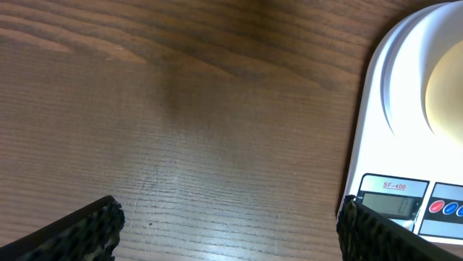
Tell me the sideways offset of the white scale at 406,176 relative to the end effector. Answer in inches.
6.2 to the right
What distance separates the white scale at 406,176 from the camera? Answer in inches. Just the number.
8.4
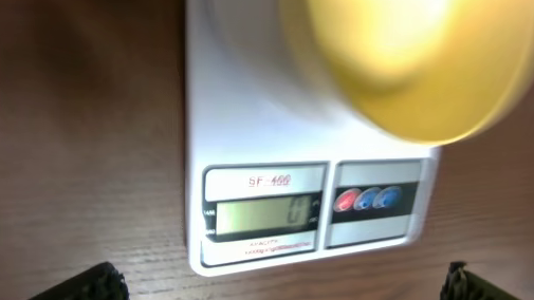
Tell me the sideways offset of the pale yellow bowl at 434,82 relative to the end effector. Answer in inches.
2.9 to the right
What distance separates the pale yellow bowl at 434,82 from the camera? Answer in inches. Just the number.
6.7
